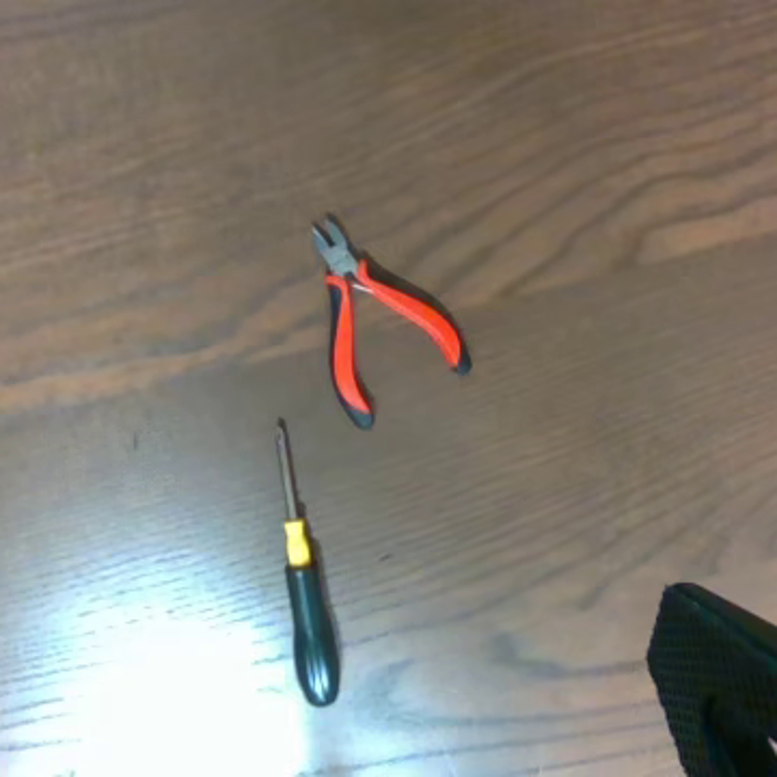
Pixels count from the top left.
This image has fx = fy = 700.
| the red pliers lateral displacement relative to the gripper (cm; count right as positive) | 1.7 |
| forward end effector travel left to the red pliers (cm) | 28.5 |
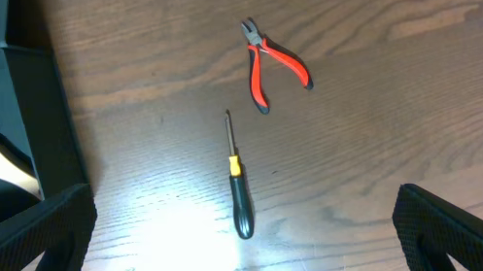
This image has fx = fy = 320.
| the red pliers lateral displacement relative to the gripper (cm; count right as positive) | 1.8 |
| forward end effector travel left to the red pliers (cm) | 28.6 |
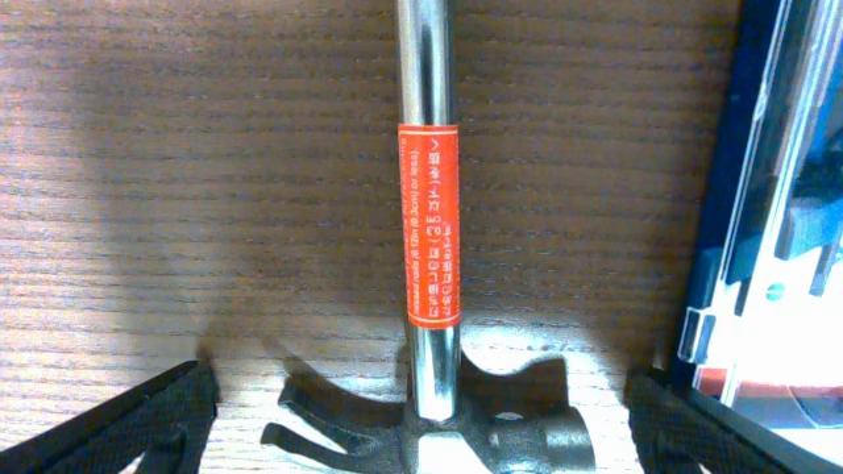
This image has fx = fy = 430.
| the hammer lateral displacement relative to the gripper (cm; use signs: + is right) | 0.5 |
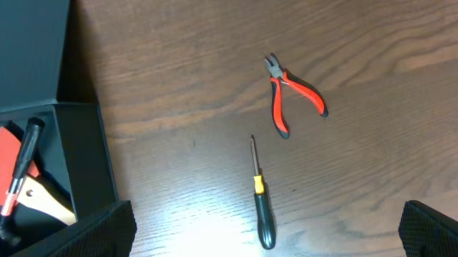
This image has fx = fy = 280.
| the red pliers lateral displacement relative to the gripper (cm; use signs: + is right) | 2.0 |
